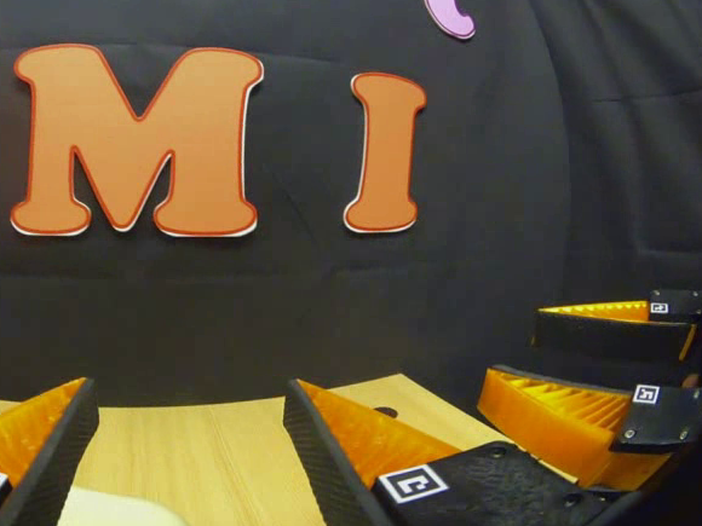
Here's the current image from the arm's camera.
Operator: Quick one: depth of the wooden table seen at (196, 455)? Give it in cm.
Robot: 56.2 cm
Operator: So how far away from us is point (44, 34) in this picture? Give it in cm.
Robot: 34.3 cm
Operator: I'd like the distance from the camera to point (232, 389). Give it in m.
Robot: 0.740 m
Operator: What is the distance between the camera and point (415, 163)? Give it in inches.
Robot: 30.8 in
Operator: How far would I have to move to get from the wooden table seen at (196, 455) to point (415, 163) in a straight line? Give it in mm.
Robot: 746 mm
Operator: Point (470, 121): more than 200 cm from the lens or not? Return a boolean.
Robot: false
